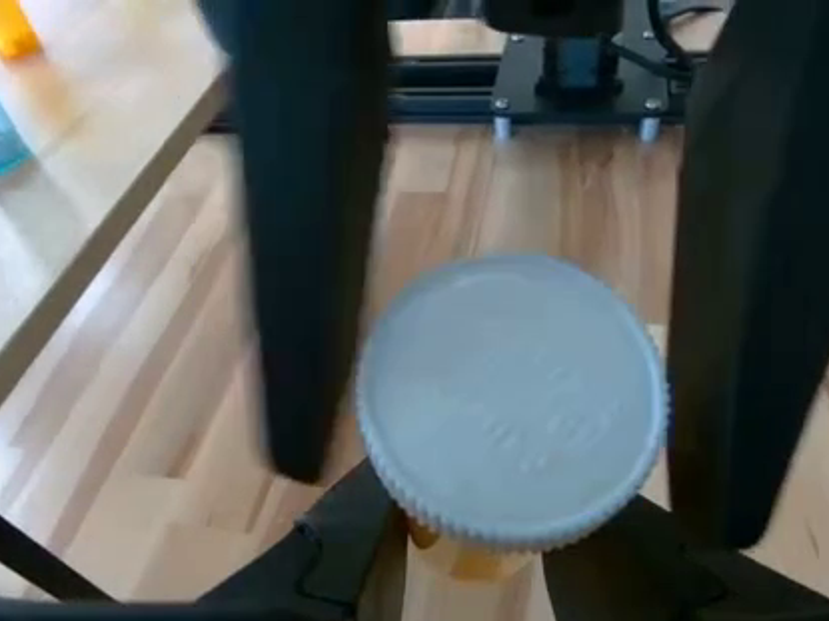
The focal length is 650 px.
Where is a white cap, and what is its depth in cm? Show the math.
Location: (514, 390)
Edges: (356, 403), (666, 403)
Apparent size = 666 - 356 = 310 px
Real size: about 3.1 cm
Distance from the camera = focal length * real size / apparent size = 650 * 3.1 / 310 = 6.5 cm
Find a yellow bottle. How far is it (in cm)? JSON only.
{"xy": [22, 38], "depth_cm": 32.7}
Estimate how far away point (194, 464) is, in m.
0.335
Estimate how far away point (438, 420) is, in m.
0.065
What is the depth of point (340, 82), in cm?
6.1
